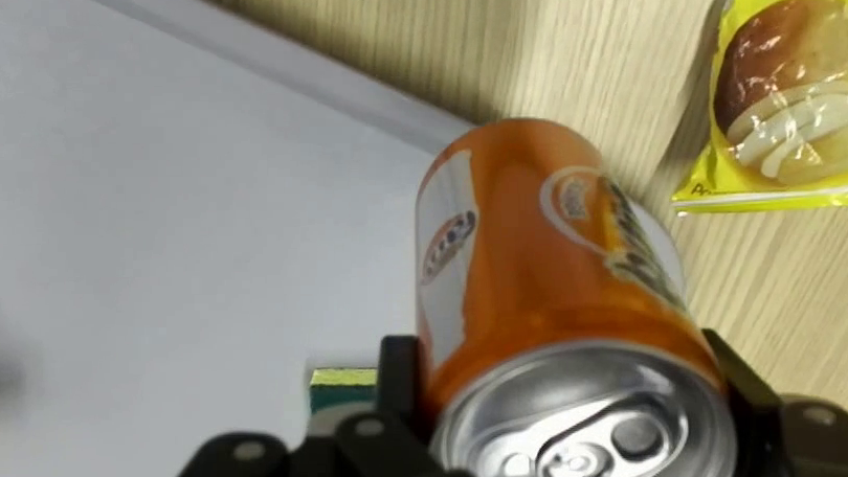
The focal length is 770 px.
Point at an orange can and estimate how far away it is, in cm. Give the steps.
Location: (571, 377)
Opposite edges: (420, 377), (682, 301)
Size in pixels = sqrt((682 - 420)**2 + (377 - 301)**2) = 273 px
Real size ~ 5.0 cm
Distance = focal length * real size / size in pixels = 770 * 5.0 / 273 = 14.1 cm
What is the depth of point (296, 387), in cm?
34.8
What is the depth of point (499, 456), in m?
0.13
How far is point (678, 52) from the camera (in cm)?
27.0
